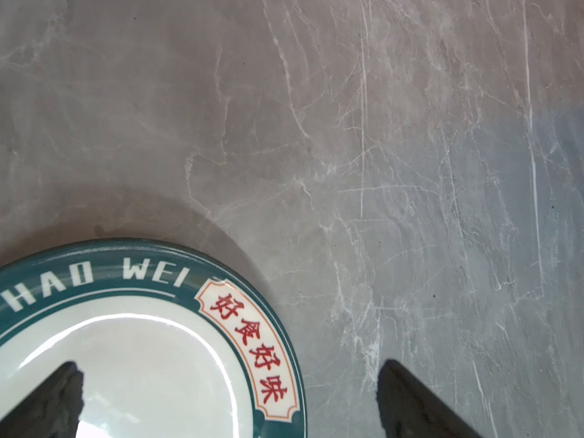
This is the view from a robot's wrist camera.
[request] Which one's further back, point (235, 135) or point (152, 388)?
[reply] Point (235, 135).
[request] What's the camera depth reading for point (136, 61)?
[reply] 15.2cm.
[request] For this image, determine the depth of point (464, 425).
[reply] 8.2cm.
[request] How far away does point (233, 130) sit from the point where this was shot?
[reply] 18.3cm.
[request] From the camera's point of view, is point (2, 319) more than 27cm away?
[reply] No.
